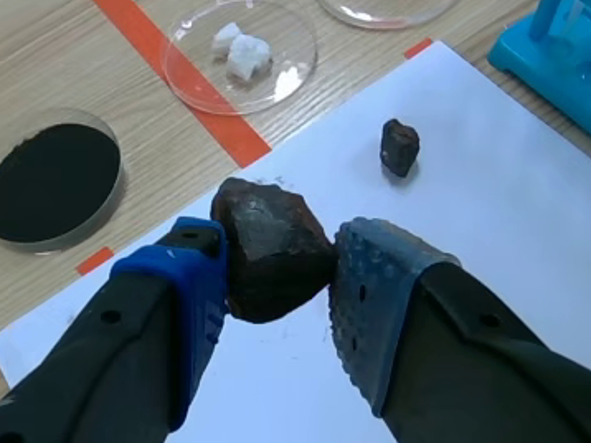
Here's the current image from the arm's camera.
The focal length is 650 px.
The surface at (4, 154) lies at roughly 36.7 centimeters from the camera.
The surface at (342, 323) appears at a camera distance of 14.1 centimeters.
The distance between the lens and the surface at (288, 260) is 13.7 centimeters.
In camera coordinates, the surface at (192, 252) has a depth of 12.4 centimeters.
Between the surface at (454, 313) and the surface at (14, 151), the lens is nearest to the surface at (454, 313).
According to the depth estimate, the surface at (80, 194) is 34.7 centimeters from the camera.
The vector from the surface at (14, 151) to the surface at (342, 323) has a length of 29.2 centimeters.
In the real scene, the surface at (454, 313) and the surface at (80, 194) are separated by 28.3 centimeters, point to point.
